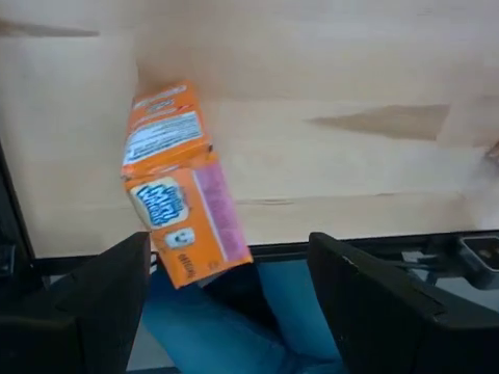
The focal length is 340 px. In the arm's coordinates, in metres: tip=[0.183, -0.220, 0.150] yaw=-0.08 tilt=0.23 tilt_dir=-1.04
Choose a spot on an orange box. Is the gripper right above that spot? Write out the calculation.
Orange box: pixel (176, 187)
Where the gripper would land: (213, 183)
Offset right in the picture ~ -0.016 m
Offset up in the picture ~ 0.000 m
Picture right, in the arm's axes = (cos(yaw), sin(yaw)) = (cos(-0.08), sin(-0.08)) = (0.997, -0.080)
Picture up, in the arm's axes = (-sin(yaw), cos(yaw)) = (0.080, 0.997)
Move = offset right * picture right + offset up * picture up = -0.016 * (0.997, -0.080) + 0.000 * (0.080, 0.997) = (-0.016, 0.001) m
Goal = tip + move = (0.183, -0.220) + (-0.016, 0.001) = (0.167, -0.219) m
Length of the move = sqrt((-0.016)**2 + 0.001**2) = 0.016 m
Lined up (within 0.02 m)? 0.016 < 0.02, so yes
